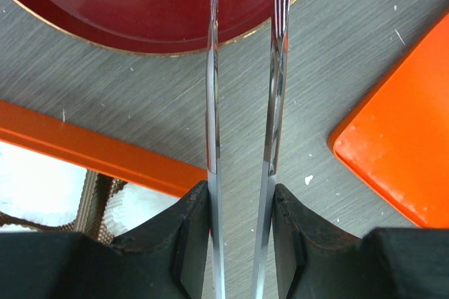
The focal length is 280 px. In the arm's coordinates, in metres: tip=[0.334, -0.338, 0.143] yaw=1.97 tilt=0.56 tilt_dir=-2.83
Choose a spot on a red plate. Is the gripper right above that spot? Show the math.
Red plate: at (146, 24)
Going straight down, the gripper lands at: (234, 132)
Offset right in the picture ≈ -0.071 m
Offset up in the picture ≈ 0.093 m
Picture right, in the arm's axes = (cos(yaw), sin(yaw)) = (cos(1.97), sin(1.97)) = (-0.389, 0.921)
Picture up, in the arm's axes = (-sin(yaw), cos(yaw)) = (-0.921, -0.389)
Move = offset right × picture right + offset up × picture up = -0.071 × (-0.389, 0.921) + 0.093 × (-0.921, -0.389) = (-0.058, -0.102) m
Goal = tip + move = (0.334, -0.338) + (-0.058, -0.102) = (0.276, -0.440) m
Distance to move = √((-0.058)² + (-0.102)²) = 0.117 m
Lined up (within 0.02 m)? 0.117 ≥ 0.02, so no
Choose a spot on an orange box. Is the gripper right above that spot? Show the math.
Orange box: at (424, 141)
Going straight down, the gripper lands at: (234, 132)
Offset right in the picture ≈ 0.191 m
Offset up in the picture ≈ -0.011 m
Picture right, in the arm's axes = (cos(yaw), sin(yaw)) = (cos(1.97), sin(1.97)) = (-0.389, 0.921)
Picture up, in the arm's axes = (-sin(yaw), cos(yaw)) = (-0.921, -0.389)
Move = offset right × picture right + offset up × picture up = 0.191 × (-0.389, 0.921) + (-0.011) × (-0.921, -0.389) = (-0.064, 0.180) m
Goal = tip + move = (0.334, -0.338) + (-0.064, 0.180) = (0.270, -0.158) m
Distance to move = √((-0.064)² + 0.180²) = 0.191 m
Lined up (within 0.02 m)? 0.191 ≥ 0.02, so no
